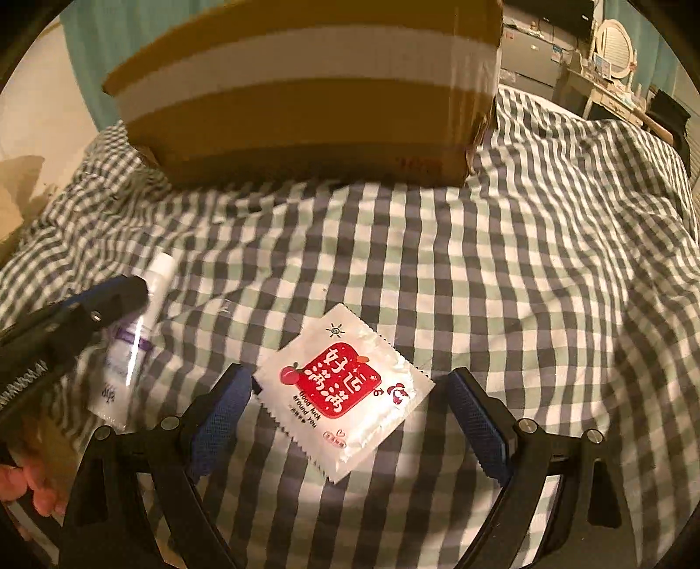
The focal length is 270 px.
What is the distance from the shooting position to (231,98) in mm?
120

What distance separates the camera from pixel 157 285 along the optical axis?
0.459 feet

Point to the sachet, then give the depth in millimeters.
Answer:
[346,390], 113 millimeters

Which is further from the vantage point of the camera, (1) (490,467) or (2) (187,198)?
(2) (187,198)

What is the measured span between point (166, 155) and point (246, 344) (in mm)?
170

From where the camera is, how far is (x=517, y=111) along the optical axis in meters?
0.217

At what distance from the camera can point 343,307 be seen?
13.8 centimetres

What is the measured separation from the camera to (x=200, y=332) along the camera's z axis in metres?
0.134

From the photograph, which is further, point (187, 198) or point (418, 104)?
point (187, 198)

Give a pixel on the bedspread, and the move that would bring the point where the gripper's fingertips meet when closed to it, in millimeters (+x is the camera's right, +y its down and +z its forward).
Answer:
(525, 285), offset (101, -41, 4)

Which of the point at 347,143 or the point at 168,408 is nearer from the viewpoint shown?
the point at 168,408

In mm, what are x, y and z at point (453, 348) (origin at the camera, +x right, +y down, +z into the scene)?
(49, 26, 120)

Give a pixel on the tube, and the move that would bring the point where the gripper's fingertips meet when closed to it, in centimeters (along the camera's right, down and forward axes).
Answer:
(136, 346), offset (-12.8, -0.5, -0.8)

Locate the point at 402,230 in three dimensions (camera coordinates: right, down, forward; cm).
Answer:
(3.0, -3.6, 15.2)

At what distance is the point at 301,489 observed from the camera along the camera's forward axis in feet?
0.303

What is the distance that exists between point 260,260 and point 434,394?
11.8cm

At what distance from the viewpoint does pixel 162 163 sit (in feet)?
0.552

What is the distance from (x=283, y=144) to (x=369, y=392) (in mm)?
153

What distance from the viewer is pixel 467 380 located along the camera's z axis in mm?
95

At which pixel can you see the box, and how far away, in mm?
(306,88), 114 mm

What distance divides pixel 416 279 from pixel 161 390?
0.155 metres
